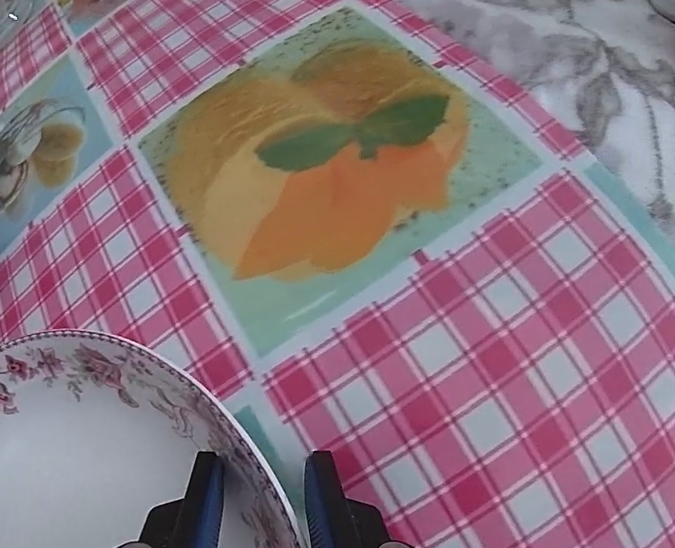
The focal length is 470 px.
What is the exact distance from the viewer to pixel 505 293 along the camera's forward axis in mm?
132

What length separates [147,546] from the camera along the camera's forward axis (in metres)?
0.069

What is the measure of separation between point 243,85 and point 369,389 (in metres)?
0.134

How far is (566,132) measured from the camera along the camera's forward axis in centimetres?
14.8

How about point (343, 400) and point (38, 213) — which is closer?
point (343, 400)

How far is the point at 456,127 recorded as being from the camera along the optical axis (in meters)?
0.156

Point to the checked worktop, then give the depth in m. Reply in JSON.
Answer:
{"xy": [478, 400], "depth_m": 0.122}

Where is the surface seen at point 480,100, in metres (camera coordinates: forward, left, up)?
(0.159, -0.054, 0.064)

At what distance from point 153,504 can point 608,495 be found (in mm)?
134

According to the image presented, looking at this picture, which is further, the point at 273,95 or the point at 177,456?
the point at 273,95

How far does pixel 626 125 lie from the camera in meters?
0.145

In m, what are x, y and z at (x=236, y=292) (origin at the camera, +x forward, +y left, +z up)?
(0.149, 0.033, -0.006)

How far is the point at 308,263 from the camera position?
0.148 metres

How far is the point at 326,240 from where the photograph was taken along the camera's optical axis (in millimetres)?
150

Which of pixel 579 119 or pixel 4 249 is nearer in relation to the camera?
pixel 579 119

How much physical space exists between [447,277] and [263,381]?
0.063m

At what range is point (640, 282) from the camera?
12.4 cm

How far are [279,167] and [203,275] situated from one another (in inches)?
1.86
